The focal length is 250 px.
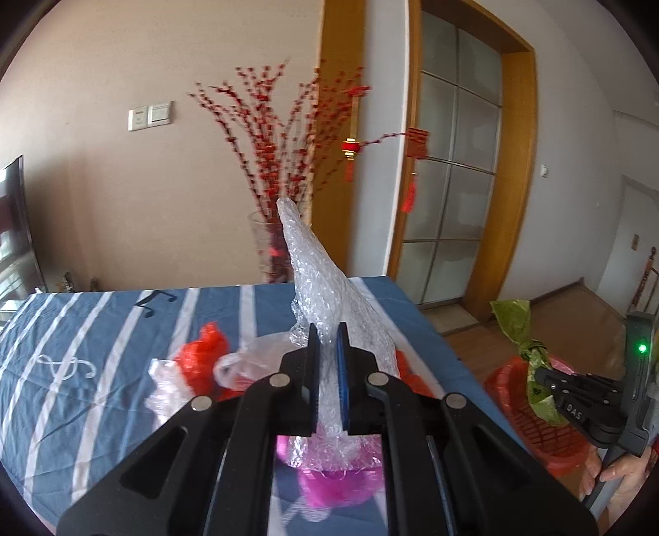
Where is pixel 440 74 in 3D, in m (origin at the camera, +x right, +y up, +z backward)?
(0.638, 1.098, -1.003)

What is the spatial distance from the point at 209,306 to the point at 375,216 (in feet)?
2.44

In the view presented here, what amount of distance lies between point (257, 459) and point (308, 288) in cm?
8.4

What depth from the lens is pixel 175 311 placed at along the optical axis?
456 mm

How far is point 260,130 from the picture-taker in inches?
16.98

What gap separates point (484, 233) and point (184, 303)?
182.5 centimetres

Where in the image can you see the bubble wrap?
[330,297]

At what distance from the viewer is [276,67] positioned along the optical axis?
0.64 meters

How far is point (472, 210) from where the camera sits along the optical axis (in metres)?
1.49

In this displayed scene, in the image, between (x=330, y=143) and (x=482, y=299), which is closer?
(x=330, y=143)

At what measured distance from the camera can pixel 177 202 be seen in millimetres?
771

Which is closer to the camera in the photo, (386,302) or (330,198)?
(386,302)

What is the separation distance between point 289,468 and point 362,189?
912 millimetres

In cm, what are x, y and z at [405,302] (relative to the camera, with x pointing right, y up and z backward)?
(17.7, -7.3, -55.3)

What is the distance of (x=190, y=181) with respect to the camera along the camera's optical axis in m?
0.75

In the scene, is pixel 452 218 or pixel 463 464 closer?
pixel 463 464

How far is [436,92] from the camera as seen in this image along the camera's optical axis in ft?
3.48

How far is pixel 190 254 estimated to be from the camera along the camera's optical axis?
0.87 meters
